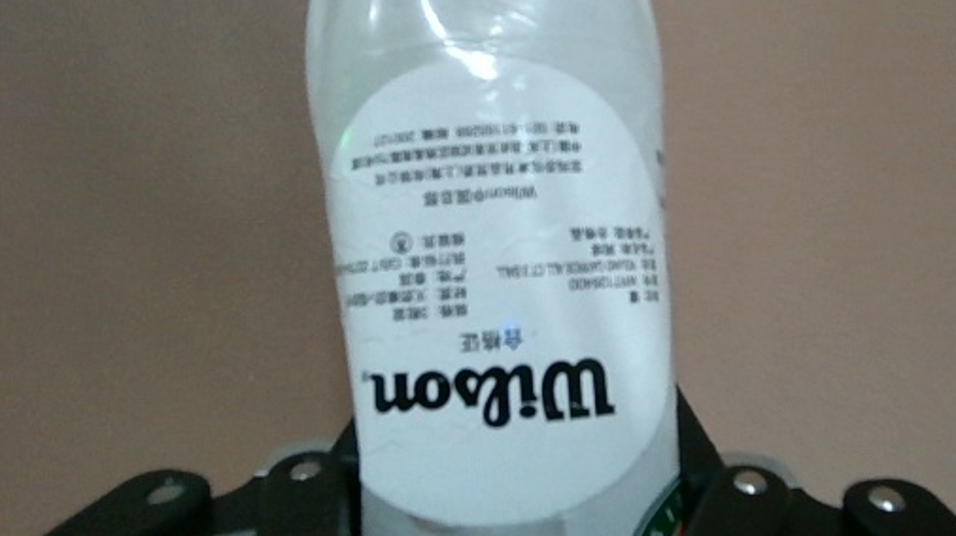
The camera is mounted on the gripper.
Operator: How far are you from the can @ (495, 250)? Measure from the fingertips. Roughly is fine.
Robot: 7 cm, roughly.
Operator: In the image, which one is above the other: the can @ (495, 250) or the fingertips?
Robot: The can @ (495, 250) appears above the fingertips in the image.
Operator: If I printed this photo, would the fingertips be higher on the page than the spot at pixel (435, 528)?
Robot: Yes.
